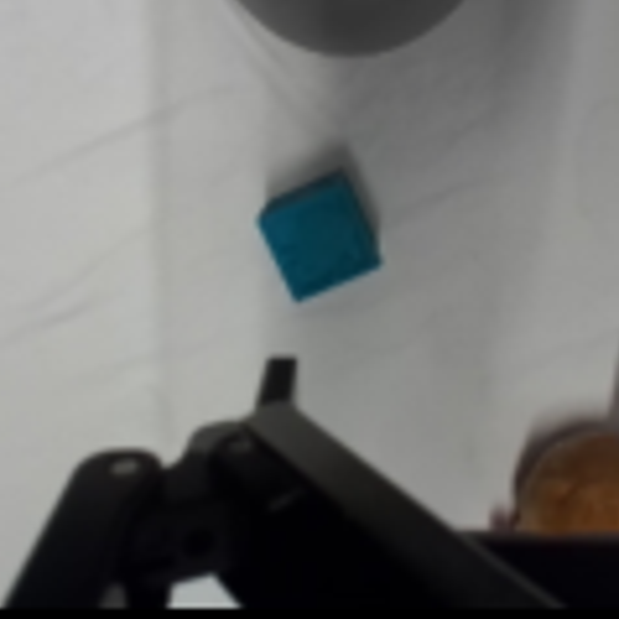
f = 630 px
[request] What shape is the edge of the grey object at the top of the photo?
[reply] Its visible edge is rounded, curving like part of a circle.
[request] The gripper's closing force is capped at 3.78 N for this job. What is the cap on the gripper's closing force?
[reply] 3.78 N
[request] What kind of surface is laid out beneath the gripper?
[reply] It is a pale, whitish-grey surface with faint creases.
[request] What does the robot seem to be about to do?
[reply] It seems to be about to pick up the blue block.
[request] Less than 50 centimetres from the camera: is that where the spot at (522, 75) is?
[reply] Yes.
